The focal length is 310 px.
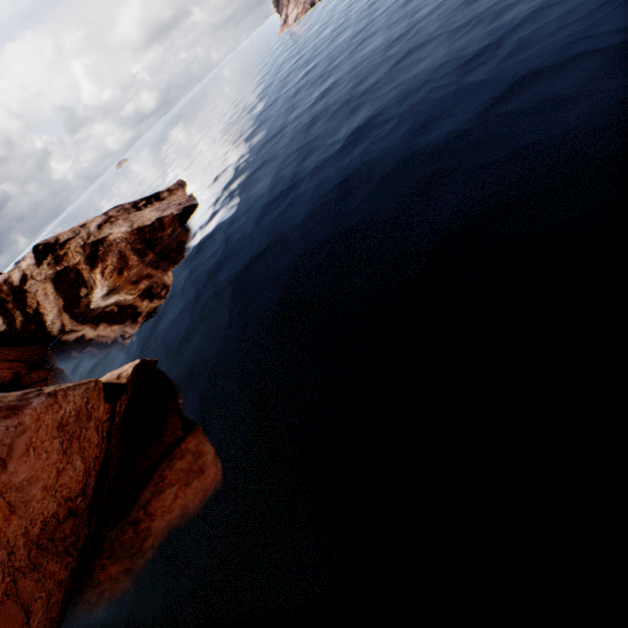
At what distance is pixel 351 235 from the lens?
20.2m

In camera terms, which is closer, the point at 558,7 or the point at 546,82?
the point at 546,82

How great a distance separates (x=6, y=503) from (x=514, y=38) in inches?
1645

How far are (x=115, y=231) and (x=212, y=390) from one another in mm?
35842

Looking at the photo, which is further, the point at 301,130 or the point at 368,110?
the point at 301,130

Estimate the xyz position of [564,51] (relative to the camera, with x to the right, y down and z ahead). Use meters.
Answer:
(15.26, -15.97, 19.11)

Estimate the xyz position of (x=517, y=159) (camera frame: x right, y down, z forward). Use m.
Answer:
(10.43, -7.91, 16.08)

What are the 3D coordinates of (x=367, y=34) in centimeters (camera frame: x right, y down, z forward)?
(841, -4390, 4938)

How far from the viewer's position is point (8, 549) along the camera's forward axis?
13.9 m

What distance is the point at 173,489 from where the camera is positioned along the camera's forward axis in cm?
1597

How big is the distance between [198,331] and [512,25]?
113 feet

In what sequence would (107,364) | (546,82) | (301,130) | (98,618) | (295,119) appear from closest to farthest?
(98,618), (546,82), (107,364), (301,130), (295,119)

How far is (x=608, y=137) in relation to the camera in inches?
543

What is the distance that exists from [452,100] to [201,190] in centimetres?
3894

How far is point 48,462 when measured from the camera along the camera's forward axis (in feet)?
50.0

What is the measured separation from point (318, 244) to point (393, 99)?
18201 millimetres

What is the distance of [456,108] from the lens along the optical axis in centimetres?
2219

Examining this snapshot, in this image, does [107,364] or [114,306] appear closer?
[107,364]

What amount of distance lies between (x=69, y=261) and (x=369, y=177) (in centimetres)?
4287

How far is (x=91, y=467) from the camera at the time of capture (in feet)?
55.5

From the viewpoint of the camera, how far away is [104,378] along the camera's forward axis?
22391mm

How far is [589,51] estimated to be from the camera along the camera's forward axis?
17859 mm

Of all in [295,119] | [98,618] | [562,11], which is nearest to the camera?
[98,618]
